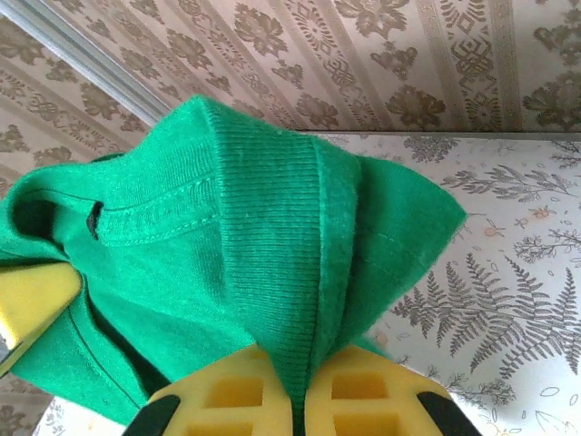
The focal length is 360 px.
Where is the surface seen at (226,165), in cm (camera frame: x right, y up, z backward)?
(-1.3, 1.0, -6.8)

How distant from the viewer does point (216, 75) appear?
1.690 feet

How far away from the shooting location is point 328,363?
0.074 meters

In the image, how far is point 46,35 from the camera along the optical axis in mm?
543

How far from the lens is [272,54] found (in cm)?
41.9

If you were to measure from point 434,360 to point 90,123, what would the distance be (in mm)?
641

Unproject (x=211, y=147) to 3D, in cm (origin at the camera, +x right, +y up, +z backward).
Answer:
(-1.6, 1.4, -7.1)

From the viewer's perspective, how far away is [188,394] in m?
0.063

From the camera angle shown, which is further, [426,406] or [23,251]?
[23,251]

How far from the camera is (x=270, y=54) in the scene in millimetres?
423

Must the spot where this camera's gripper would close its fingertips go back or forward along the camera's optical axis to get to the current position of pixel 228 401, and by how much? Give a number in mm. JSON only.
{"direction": "back", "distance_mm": 24}

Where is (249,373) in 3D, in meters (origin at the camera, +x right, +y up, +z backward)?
(-0.009, -0.031, -0.071)

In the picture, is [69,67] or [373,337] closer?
[373,337]

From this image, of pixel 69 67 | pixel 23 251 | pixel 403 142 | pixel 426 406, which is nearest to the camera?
pixel 426 406

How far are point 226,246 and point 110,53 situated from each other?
2.133ft

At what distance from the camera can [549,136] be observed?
329 mm

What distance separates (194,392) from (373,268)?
4.2 centimetres

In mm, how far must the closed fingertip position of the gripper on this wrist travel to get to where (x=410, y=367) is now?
256

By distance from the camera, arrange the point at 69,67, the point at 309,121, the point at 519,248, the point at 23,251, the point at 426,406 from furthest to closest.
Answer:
1. the point at 69,67
2. the point at 309,121
3. the point at 519,248
4. the point at 23,251
5. the point at 426,406

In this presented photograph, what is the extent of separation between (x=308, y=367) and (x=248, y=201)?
0.034 m

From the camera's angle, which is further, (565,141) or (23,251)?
(565,141)

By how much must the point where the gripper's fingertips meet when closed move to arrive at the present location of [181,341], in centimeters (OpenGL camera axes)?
(-4.3, -1.1, -3.9)

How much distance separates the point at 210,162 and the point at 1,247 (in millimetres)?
147

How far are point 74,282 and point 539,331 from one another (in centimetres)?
31.6

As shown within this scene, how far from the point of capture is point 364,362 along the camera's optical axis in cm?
7.4

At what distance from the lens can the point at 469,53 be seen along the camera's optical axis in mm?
308

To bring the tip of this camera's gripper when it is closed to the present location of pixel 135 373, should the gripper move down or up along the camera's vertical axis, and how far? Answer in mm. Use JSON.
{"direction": "down", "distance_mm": 31}
